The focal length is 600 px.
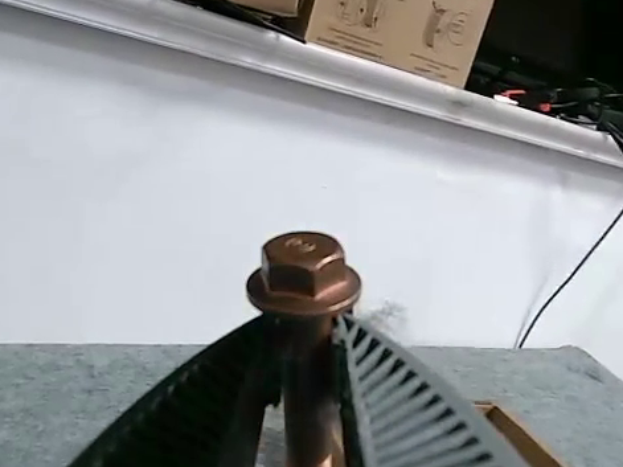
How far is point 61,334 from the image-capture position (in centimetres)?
45.2

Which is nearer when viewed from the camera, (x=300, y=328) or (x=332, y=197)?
(x=300, y=328)

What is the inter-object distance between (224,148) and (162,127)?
5.2cm

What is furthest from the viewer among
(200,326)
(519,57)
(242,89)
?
(519,57)

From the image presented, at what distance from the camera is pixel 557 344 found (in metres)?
0.763

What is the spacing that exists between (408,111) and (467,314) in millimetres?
253

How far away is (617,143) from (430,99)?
28.7cm

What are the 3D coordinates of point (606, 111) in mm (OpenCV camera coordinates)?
(353, -145, 722)

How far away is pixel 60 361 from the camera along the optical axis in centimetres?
42.6

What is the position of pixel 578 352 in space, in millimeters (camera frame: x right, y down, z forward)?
(344, 153, 772)

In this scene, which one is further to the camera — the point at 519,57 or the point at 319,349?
the point at 519,57

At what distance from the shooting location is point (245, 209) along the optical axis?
0.498 m

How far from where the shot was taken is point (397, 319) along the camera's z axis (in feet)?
2.044

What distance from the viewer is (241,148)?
0.479m

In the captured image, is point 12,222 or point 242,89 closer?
point 12,222

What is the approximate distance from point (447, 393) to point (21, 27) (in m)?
0.379

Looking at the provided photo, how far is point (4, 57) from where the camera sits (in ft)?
1.244

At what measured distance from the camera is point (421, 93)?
520mm

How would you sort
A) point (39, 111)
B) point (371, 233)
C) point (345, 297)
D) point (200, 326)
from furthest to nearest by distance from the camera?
point (371, 233)
point (200, 326)
point (39, 111)
point (345, 297)

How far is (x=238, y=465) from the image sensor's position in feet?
0.329

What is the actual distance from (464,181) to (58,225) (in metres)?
0.388

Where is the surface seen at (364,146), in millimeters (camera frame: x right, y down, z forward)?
(48, -79, 538)

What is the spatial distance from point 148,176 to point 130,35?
0.103 m
